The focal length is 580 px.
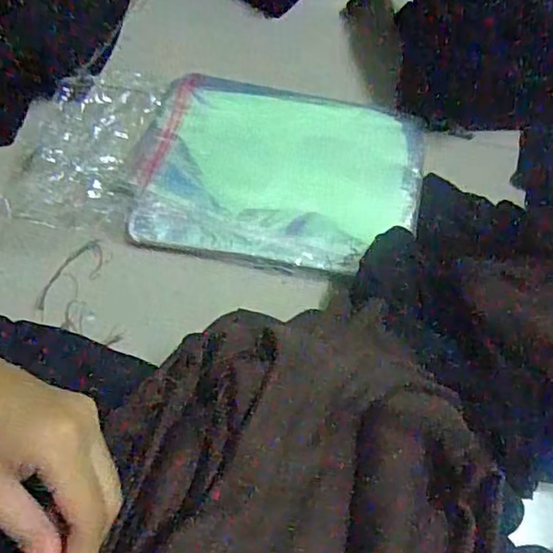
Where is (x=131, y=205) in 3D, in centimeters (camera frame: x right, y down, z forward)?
(-13.7, -6.8, 55.4)

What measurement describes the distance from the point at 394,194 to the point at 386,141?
0.207 ft

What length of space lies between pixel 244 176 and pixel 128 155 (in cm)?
11.8

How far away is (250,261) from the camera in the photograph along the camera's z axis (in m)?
0.56

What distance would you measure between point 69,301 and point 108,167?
0.446 feet

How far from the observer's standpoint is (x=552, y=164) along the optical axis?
60.6cm

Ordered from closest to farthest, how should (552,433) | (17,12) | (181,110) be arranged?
(552,433)
(17,12)
(181,110)

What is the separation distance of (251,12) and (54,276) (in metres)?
0.42

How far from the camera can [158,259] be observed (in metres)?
0.56

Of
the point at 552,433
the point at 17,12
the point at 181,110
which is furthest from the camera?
the point at 181,110

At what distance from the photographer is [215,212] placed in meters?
0.57

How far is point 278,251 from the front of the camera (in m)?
0.56

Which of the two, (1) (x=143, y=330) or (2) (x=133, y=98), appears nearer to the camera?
(1) (x=143, y=330)

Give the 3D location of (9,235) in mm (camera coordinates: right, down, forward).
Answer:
(-252, -39, 549)

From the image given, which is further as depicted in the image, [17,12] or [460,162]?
[460,162]

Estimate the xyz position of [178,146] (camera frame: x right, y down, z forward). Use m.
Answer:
(-0.100, -0.134, 0.600)

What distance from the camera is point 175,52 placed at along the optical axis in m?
0.78

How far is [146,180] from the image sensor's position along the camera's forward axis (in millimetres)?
561

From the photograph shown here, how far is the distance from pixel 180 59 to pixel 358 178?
1.140ft

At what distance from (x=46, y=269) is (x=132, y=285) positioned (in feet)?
0.27

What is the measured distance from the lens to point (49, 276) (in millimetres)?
556

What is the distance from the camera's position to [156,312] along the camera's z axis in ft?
1.86
